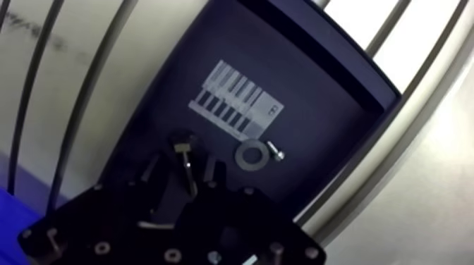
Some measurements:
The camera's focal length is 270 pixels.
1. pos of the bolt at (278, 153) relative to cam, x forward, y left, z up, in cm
17.8, -3.0, -0.9
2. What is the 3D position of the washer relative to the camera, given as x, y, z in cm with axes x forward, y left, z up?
17.7, -1.1, -0.3
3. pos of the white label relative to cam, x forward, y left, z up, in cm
16.7, 0.1, 2.3
